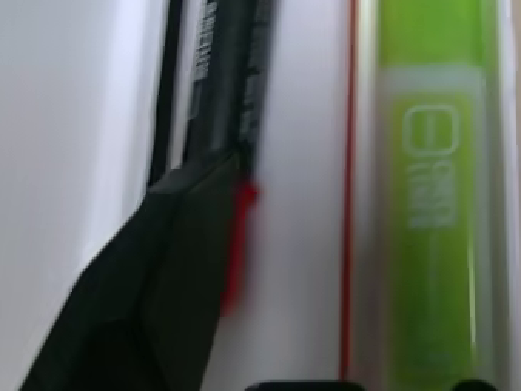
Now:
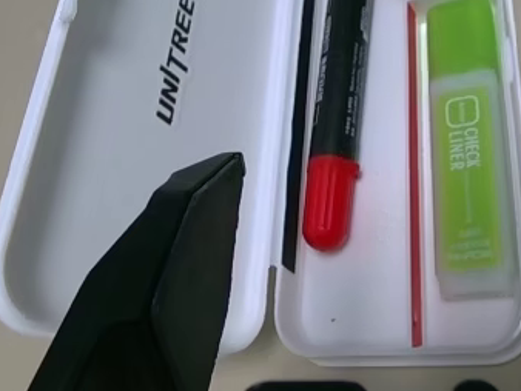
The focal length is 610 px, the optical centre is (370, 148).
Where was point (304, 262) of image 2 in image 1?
hidden
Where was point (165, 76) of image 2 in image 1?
out of view
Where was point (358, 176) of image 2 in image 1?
[256, 204]
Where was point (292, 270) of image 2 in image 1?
hidden
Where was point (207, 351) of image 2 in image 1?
on the gripper
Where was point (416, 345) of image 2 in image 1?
out of view
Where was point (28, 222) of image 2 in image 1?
out of view
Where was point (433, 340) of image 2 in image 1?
out of view
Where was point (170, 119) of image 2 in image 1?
out of view
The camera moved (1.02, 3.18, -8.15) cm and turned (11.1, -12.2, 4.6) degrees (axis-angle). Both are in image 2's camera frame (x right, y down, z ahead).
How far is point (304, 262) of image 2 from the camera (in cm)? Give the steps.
In image 1: hidden, so can't triangulate
Estimated depth ≈ 21.4 cm
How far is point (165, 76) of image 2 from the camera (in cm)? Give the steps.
In image 1: out of view, so can't triangulate
Estimated depth ≈ 20.3 cm
